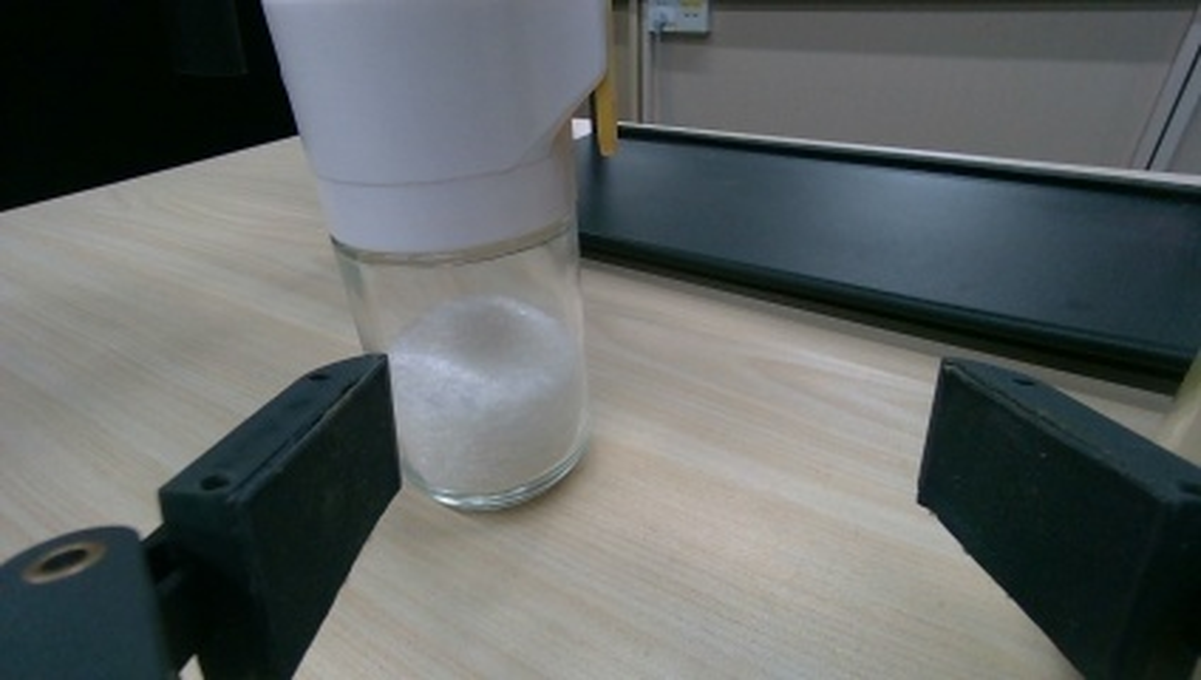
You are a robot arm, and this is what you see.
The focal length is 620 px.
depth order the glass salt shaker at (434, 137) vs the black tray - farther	black tray
